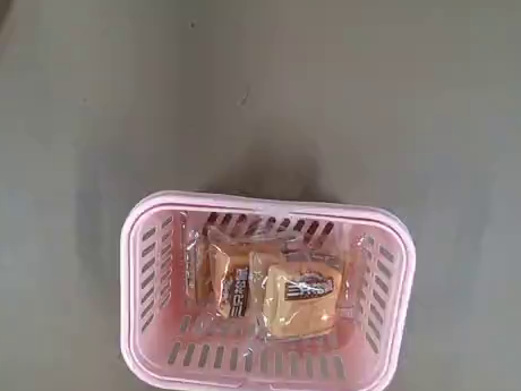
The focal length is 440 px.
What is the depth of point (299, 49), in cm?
49.8
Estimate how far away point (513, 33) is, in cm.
48.4
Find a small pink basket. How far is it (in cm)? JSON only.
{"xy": [264, 370], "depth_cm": 46.5}
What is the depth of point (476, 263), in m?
0.553
